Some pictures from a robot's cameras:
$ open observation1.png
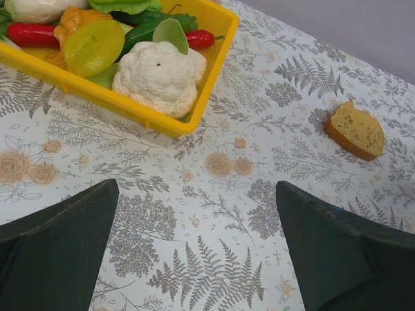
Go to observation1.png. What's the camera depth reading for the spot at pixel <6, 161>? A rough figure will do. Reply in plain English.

The spot at pixel <6, 161> sits about 33 cm away.

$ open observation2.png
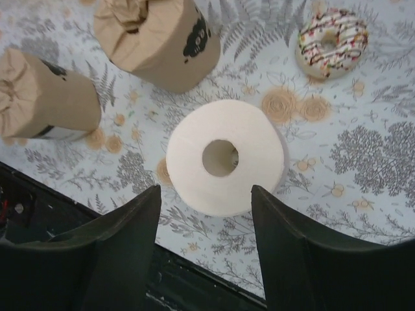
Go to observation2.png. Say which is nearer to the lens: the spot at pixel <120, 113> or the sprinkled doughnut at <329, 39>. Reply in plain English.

The sprinkled doughnut at <329, 39> is in front.

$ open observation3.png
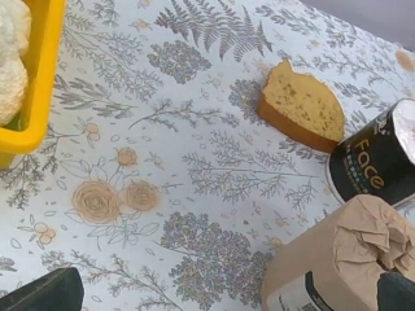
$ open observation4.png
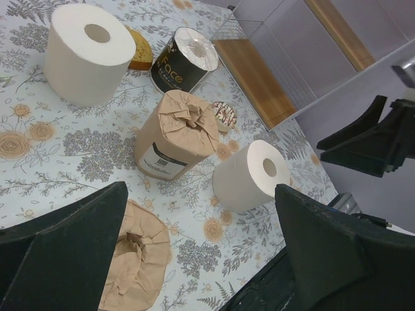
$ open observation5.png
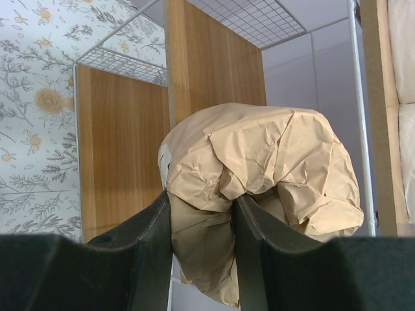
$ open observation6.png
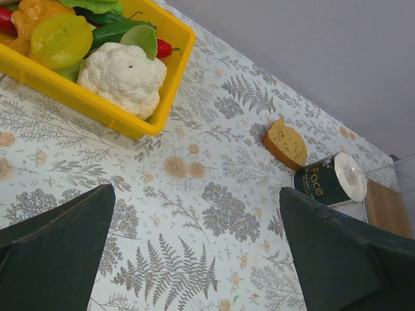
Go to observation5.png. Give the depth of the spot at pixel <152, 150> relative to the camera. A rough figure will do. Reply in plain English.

Approximately 51 cm.

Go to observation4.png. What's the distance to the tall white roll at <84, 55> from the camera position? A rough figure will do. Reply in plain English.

Maybe 32 cm.

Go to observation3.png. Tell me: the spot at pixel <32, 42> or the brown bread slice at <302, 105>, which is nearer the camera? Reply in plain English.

The spot at pixel <32, 42>, I think.

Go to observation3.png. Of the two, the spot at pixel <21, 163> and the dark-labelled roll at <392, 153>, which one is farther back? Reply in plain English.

The dark-labelled roll at <392, 153> is farther.

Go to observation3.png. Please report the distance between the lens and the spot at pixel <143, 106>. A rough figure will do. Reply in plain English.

Roughly 50 cm.

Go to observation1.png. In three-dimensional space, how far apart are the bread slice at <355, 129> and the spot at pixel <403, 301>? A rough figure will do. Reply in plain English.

They're about 49 cm apart.

